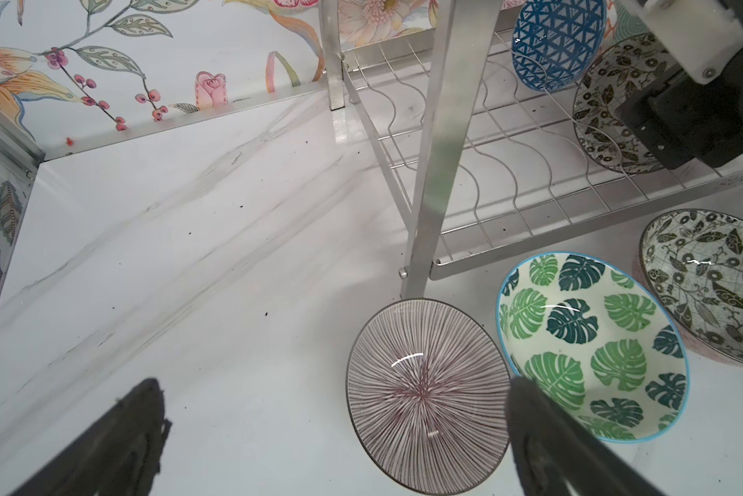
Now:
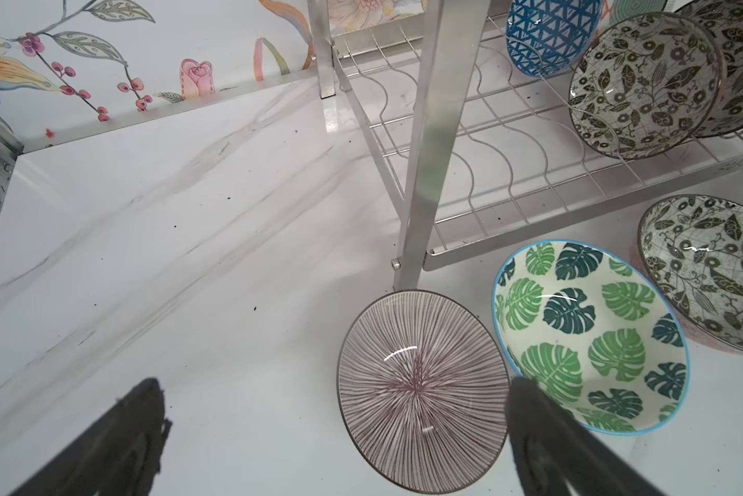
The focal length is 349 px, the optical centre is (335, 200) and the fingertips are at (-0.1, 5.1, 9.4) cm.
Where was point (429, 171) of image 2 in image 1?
[436, 183]
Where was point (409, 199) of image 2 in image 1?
[417, 210]
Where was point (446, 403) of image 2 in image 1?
[451, 409]
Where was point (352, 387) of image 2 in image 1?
[360, 391]
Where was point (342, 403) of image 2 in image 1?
[351, 406]
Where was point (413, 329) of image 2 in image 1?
[419, 336]
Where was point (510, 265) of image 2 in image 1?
[514, 275]
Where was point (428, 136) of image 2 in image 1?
[436, 148]
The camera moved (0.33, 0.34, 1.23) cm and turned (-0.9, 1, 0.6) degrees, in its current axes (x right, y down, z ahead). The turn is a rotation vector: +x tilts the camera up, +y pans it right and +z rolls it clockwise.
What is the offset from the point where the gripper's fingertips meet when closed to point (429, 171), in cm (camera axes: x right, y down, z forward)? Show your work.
Match in image 1: (436, 183)
Lens distortion: small, but non-square pixels can throw off triangulation
Depth by eye ≈ 18.6 cm
Right of the camera = (x - centre x) * depth / focal length = (429 - 335) * 18.6 / 349 = 5.0 cm
Down from the camera = (y - centre y) * depth / focal length = (171 - 200) * 18.6 / 349 = -1.5 cm
Offset = (right, down, depth) - fingertips = (5.0, -1.5, 18.6) - (-0.1, 5.1, 9.4) = (5.1, -6.6, 9.2) cm
Between the fingers? no
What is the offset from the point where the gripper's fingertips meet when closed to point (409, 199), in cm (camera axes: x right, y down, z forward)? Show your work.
Match in image 1: (417, 210)
Lens distortion: small
Without the rotation = (417, 210) rotated by (0.9, -1, -0.6) degrees = (411, 204)
Shift in y = 204 - 199 = 5 px, too small to triangulate
Depth by eye ≈ 20.3 cm
Right of the camera = (x - centre x) * depth / focal length = (409 - 335) * 20.3 / 349 = 4.3 cm
Down from the camera = (y - centre y) * depth / focal length = (199 - 200) * 20.3 / 349 = -0.1 cm
Offset = (right, down, depth) - fingertips = (4.3, -0.1, 20.3) - (-0.1, 5.1, 9.4) = (4.4, -5.2, 10.9) cm
Between the fingers? no
